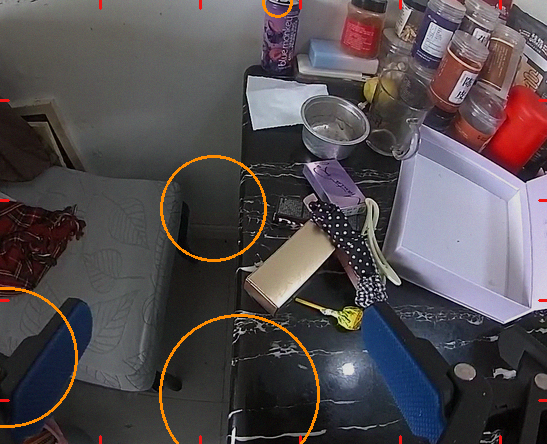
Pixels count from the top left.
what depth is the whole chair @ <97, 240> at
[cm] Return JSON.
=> {"estimate_cm": 64.1}
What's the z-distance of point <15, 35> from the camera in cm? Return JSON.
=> {"estimate_cm": 42.3}
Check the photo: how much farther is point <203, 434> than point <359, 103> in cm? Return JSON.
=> {"estimate_cm": 35.0}
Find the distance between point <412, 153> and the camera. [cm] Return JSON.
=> {"estimate_cm": 40.2}
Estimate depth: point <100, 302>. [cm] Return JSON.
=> {"estimate_cm": 57.9}
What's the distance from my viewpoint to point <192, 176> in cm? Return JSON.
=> {"estimate_cm": 85.8}
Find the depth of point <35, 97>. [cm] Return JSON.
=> {"estimate_cm": 56.9}
